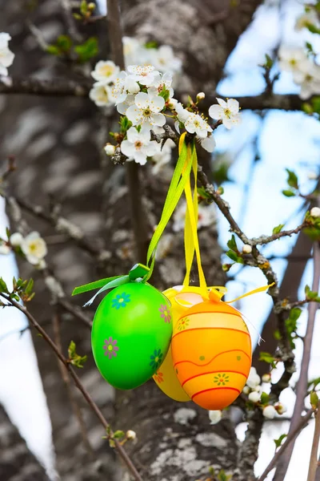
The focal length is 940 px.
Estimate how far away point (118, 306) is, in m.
0.510
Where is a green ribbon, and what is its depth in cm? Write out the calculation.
Location: (114, 282)
Edge pixels: (73, 295), (149, 269)
Size in the image = √((149 - 73)² + (295 - 269)²) = 80 px
Real size ≈ 4.6 cm
Depth = focal length · real size / size in the image = 940 · 4.6 / 80 = 54.0 cm
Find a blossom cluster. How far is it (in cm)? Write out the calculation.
Location: (154, 107)
Edge pixels: (94, 88), (230, 127)
Size in the image = √((230 - 94)² + (127 - 88)²) = 141 px
Real size ≈ 7.8 cm
Depth = focal length · real size / size in the image = 940 · 7.8 / 141 = 52.0 cm
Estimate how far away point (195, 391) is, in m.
0.511
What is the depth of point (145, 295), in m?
0.513
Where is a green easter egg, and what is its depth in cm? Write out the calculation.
Location: (131, 334)
Edge pixels: (119, 388), (142, 283)
Size in the image = √((142 - 119)² + (388 - 283)²) = 107 px
Real size ≈ 5.8 cm
Depth = focal length · real size / size in the image = 940 · 5.8 / 107 = 51.0 cm
